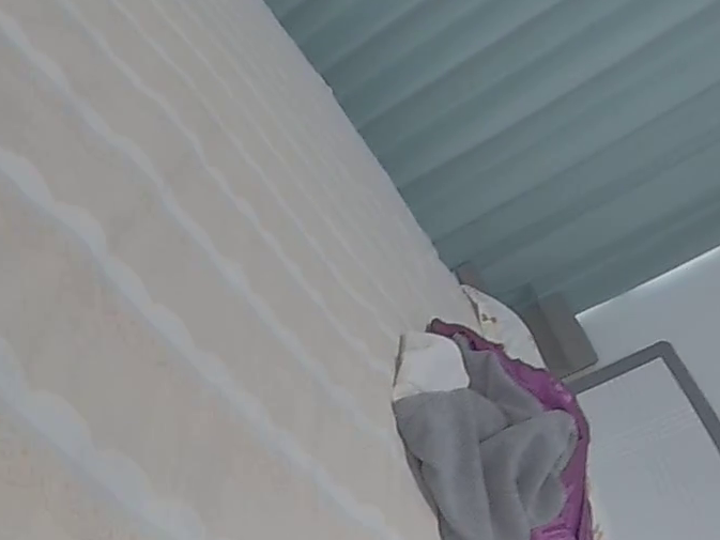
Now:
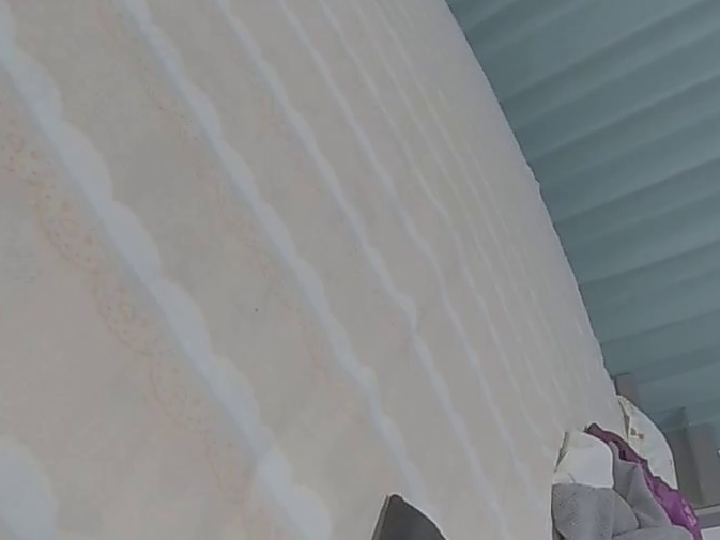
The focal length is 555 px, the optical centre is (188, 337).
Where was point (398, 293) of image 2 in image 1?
[60, 201]
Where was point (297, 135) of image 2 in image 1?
out of view
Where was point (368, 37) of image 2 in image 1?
out of view
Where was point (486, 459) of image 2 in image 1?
[272, 400]
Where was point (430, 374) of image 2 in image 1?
[138, 306]
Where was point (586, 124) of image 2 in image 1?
[374, 23]
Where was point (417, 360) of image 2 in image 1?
[107, 290]
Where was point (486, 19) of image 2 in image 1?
out of view
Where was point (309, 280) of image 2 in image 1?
out of view
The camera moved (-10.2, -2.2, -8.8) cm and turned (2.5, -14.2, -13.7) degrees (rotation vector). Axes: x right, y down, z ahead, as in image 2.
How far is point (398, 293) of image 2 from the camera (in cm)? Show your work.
In image 1: (60, 201)
Lens distortion: too large to triangulate
Estimated depth ≈ 29.8 cm
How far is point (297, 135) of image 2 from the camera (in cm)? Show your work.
In image 1: out of view, so can't triangulate
Estimated depth ≈ 26.7 cm
